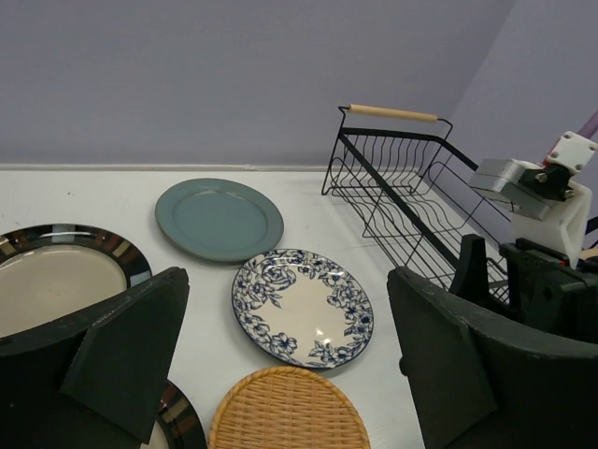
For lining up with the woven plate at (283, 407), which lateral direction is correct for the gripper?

Left

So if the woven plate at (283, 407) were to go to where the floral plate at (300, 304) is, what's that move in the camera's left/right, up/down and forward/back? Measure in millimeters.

Right 19 mm, up 92 mm, forward 132 mm

